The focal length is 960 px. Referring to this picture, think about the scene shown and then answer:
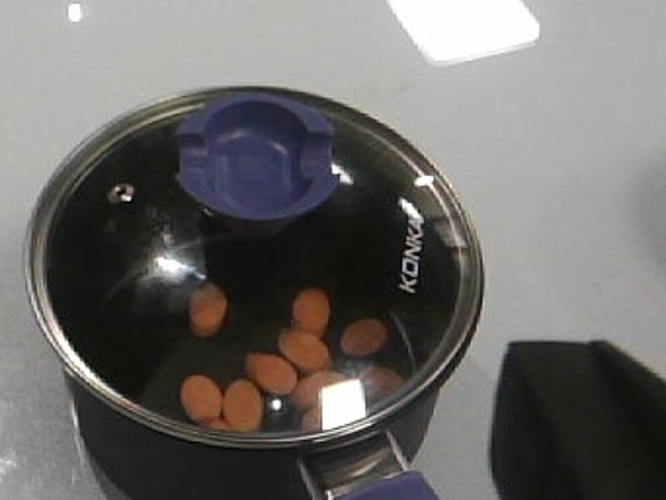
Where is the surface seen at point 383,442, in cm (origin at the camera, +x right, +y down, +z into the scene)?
(1.7, 6.4, 33.2)

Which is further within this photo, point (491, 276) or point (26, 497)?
point (491, 276)

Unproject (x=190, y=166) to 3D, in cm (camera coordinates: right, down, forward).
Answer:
(-4.8, -2.8, 32.1)

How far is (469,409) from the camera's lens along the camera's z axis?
0.430 metres

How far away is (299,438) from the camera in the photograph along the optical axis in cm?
31.6

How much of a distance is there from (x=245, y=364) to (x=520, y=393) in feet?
1.081

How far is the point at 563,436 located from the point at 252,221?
0.733ft

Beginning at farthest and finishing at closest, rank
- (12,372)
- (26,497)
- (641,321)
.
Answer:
(641,321) > (12,372) > (26,497)

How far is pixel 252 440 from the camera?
315 millimetres

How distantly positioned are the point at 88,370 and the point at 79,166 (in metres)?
0.093

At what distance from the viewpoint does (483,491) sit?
1.337ft

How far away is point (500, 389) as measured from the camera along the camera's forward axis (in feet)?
0.357

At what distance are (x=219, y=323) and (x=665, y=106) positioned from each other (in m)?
0.304

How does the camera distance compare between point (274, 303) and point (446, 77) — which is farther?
point (446, 77)

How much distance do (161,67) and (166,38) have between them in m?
0.029

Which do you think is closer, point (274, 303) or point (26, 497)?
point (26, 497)

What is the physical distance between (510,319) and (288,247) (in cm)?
12.0

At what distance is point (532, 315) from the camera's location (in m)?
0.469

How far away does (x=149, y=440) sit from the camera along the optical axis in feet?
1.082

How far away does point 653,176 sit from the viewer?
537mm

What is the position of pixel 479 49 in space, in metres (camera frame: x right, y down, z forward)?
(0.090, -0.124, 0.596)

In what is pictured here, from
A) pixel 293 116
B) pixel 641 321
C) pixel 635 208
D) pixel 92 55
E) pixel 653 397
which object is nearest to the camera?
pixel 653 397

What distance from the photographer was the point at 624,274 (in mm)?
491
